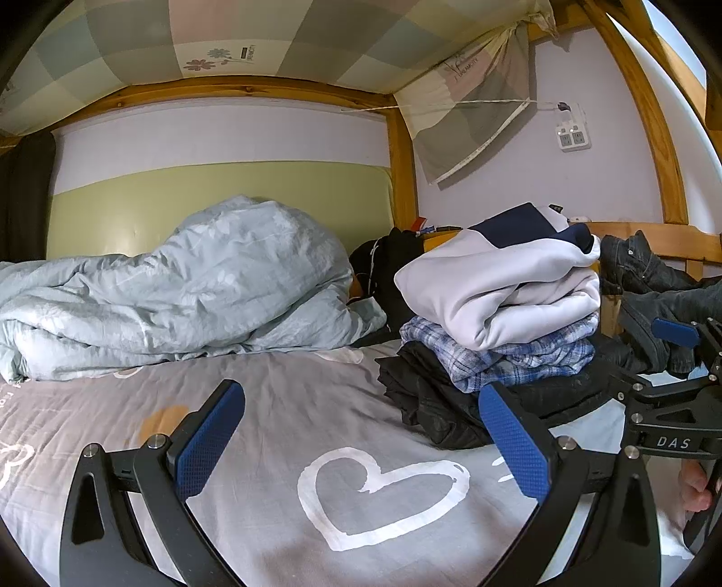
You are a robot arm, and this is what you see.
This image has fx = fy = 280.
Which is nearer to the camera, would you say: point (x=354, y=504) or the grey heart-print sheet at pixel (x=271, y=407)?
point (x=354, y=504)

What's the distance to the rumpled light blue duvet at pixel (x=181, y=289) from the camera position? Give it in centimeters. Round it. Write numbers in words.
fifty-one centimetres

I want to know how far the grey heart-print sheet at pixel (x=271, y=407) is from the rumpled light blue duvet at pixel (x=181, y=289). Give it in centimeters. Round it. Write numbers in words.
thirty-six centimetres

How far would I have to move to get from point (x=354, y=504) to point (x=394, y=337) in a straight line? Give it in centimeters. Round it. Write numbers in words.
forty-two centimetres

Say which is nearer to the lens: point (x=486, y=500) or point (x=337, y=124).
point (x=486, y=500)

